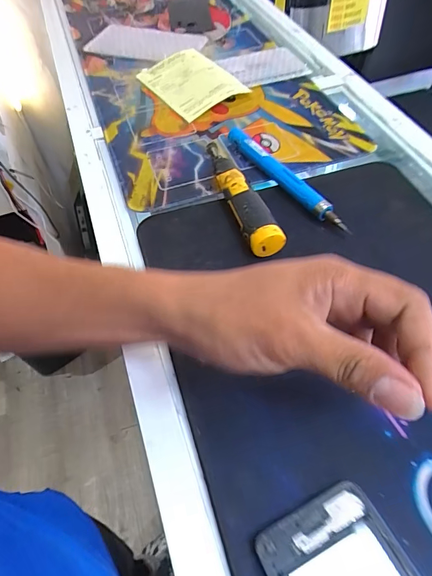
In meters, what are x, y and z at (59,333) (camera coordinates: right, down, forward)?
(-0.109, 0.032, 0.276)

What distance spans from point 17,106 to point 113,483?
1.204m

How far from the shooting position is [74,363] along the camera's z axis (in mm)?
1461

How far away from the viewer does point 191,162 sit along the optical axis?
45.8 cm

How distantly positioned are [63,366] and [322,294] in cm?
144.2

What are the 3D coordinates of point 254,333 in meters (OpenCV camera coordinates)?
(0.019, 0.023, 0.197)

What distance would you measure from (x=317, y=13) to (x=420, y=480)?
1.162 metres

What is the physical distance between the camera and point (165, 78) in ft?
1.852

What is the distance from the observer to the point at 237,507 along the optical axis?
25.2 centimetres

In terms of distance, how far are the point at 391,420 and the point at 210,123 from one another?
1.308 ft

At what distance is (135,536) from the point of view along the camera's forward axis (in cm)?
115.7

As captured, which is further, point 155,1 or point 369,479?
point 155,1

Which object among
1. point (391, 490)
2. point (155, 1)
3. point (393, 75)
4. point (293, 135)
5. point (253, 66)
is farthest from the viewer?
point (393, 75)

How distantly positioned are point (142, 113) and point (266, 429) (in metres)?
0.436

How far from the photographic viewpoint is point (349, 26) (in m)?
1.043

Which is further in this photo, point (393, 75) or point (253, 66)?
point (393, 75)

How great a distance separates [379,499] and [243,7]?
0.749 meters

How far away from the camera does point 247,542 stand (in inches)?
9.50

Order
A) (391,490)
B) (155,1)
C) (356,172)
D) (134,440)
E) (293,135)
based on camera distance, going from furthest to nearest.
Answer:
(134,440)
(155,1)
(293,135)
(356,172)
(391,490)

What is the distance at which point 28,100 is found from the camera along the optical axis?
1.219 meters

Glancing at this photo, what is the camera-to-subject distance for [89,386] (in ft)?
4.695

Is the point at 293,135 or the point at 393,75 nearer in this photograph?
the point at 293,135

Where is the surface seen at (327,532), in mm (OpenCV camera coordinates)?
(66, 145, 234)
